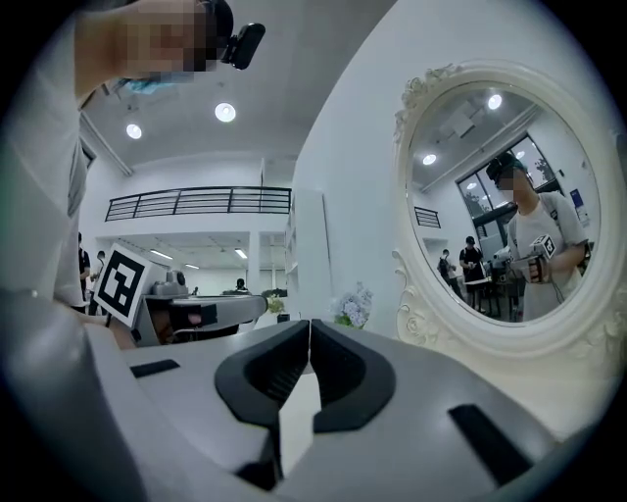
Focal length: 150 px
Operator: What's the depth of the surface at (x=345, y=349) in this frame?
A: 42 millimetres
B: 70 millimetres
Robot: B
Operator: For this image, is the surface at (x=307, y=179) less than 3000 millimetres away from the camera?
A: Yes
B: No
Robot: A
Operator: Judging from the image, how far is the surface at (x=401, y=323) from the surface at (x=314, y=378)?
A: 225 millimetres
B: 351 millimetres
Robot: B
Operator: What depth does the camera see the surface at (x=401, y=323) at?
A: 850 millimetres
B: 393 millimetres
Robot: B
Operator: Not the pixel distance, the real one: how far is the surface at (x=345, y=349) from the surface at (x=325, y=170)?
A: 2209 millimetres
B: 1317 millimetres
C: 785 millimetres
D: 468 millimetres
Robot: B
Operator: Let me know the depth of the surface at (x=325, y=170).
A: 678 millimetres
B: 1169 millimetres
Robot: B
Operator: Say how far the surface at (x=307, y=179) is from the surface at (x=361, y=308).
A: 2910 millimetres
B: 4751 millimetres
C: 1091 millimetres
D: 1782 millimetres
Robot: D
